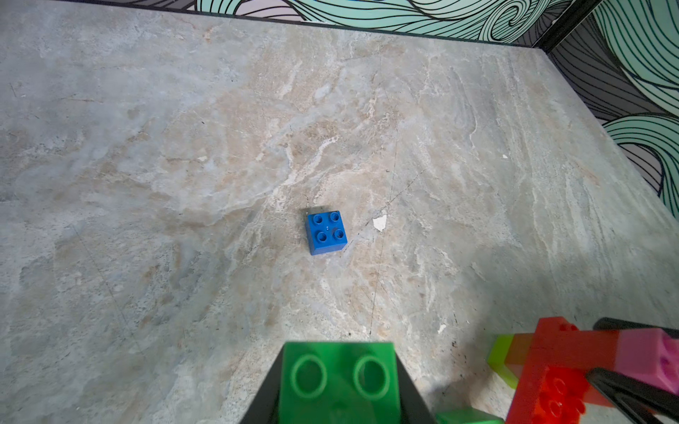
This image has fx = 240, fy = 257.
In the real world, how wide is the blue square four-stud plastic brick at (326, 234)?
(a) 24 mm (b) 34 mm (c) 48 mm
(b)
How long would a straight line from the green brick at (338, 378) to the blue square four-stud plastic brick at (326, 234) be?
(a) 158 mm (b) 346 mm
(a)
